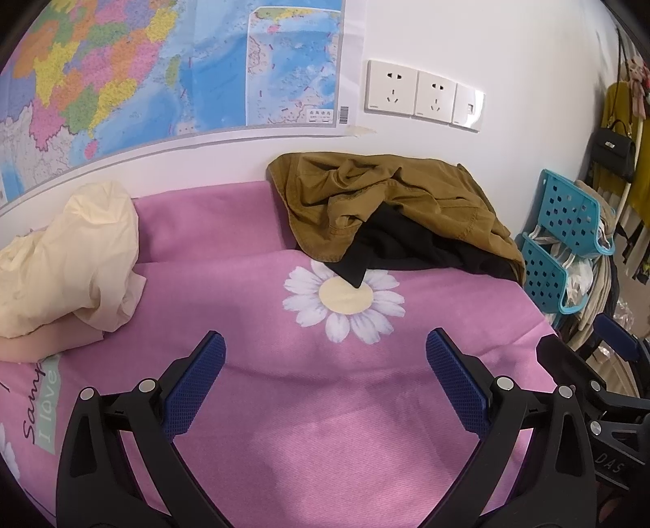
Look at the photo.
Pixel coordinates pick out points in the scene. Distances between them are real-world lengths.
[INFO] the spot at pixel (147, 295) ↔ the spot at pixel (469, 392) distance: 34 centimetres.
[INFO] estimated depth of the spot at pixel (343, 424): 17 centimetres.
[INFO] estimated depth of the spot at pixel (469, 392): 7 centimetres.
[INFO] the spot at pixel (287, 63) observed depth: 27 centimetres.
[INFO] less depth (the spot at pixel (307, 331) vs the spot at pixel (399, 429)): The spot at pixel (399, 429).
